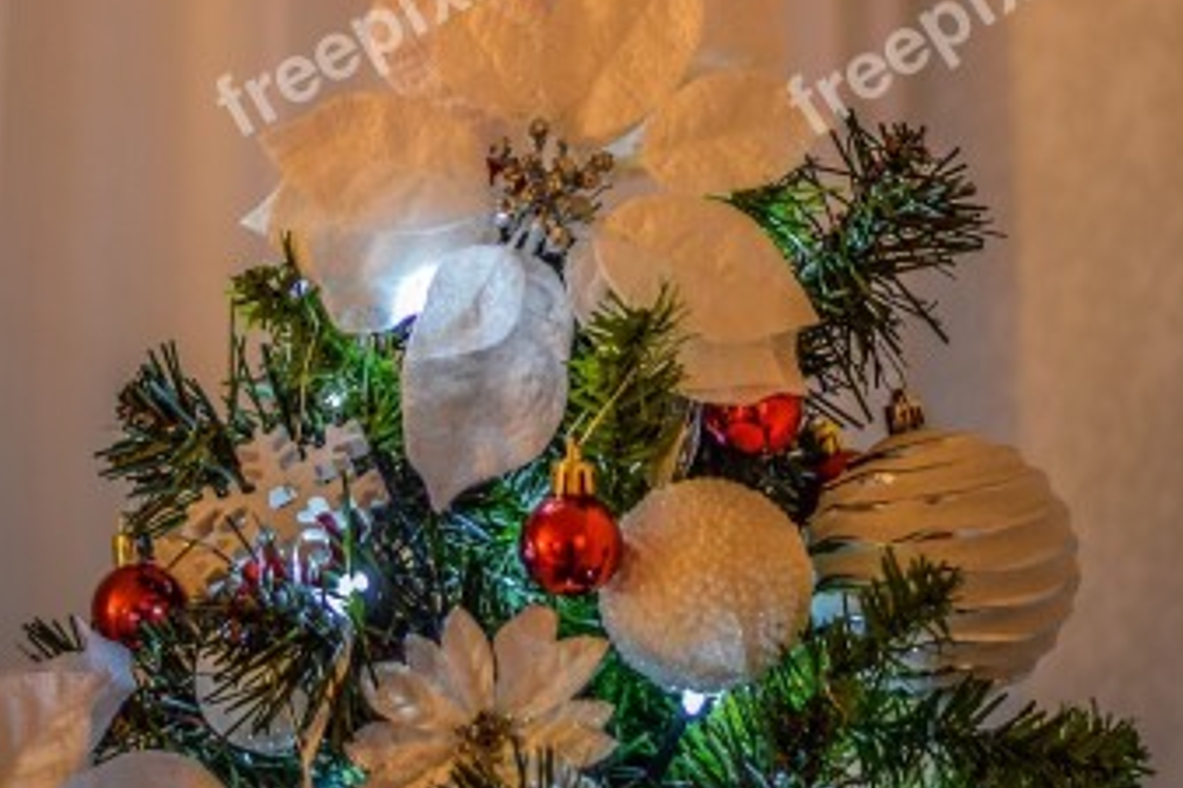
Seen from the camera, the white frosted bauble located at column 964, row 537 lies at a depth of 87.6 centimeters.
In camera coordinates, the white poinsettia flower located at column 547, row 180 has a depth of 88.2 centimeters.
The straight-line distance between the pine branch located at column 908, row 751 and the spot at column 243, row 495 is 21.0 centimeters.
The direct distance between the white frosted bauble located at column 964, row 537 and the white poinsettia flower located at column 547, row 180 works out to 16.2 centimeters.
